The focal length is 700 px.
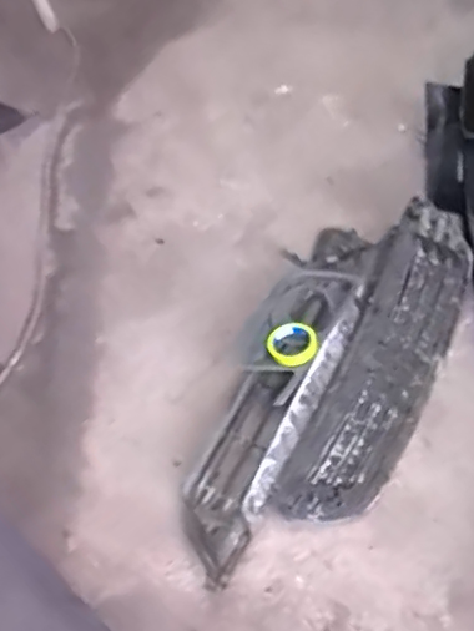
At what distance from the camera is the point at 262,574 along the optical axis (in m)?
1.200

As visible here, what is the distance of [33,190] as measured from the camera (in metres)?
2.138

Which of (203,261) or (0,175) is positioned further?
(0,175)

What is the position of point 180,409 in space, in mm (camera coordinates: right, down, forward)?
(-117, 200, 1482)

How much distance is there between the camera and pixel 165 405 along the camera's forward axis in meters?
1.500

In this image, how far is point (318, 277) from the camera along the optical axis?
1549 mm

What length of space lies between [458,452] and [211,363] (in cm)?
55.4

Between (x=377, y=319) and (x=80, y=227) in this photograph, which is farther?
(x=80, y=227)

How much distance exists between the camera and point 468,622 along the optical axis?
109.8 centimetres

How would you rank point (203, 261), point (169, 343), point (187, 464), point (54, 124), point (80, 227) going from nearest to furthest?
point (187, 464), point (169, 343), point (203, 261), point (80, 227), point (54, 124)

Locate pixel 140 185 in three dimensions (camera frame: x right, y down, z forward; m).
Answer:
(-0.266, -0.352, 2.152)

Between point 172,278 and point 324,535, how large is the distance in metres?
0.798

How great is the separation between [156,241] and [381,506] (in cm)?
95.6

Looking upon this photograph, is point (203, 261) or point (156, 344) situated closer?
point (156, 344)

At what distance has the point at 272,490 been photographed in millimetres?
1250

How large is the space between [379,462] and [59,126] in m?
1.554

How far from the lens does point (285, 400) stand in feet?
4.414

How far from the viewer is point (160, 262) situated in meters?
1.861

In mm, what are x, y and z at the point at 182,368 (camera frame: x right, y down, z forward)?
(-116, 120, 1564)

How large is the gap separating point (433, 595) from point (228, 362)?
611 millimetres

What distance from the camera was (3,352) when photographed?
5.370ft

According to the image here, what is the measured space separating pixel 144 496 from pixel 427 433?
595 millimetres

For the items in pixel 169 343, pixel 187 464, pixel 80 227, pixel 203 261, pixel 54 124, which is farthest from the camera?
pixel 54 124
